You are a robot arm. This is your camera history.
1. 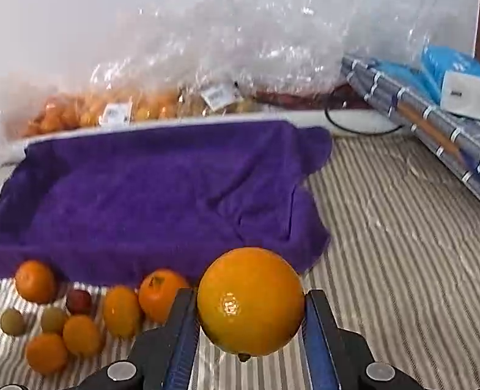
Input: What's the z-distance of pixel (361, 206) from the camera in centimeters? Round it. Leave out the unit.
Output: 37
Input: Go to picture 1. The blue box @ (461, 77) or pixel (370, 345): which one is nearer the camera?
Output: pixel (370, 345)
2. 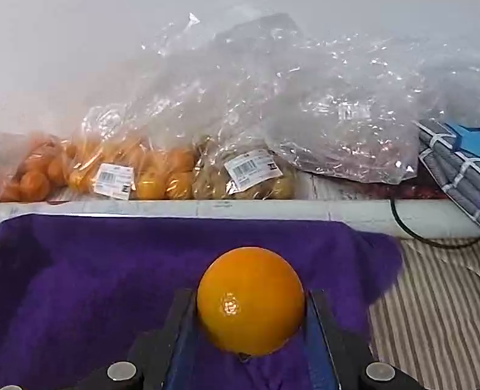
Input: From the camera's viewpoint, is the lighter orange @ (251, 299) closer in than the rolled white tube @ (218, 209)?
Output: yes
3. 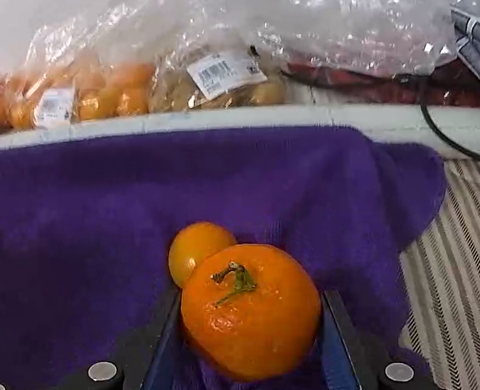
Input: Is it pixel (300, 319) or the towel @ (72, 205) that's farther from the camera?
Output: towel @ (72, 205)
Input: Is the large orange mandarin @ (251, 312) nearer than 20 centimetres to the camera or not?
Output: yes
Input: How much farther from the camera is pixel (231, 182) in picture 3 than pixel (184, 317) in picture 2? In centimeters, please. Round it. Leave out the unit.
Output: 12
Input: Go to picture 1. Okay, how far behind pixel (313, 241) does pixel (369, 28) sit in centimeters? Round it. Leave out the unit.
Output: 20
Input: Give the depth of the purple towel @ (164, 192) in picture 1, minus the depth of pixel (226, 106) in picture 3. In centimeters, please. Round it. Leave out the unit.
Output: 15
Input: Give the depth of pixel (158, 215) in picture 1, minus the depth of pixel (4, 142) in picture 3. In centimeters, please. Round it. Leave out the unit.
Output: 12
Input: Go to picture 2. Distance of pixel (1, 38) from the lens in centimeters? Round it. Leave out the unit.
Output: 41
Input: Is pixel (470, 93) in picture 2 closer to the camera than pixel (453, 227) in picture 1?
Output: no
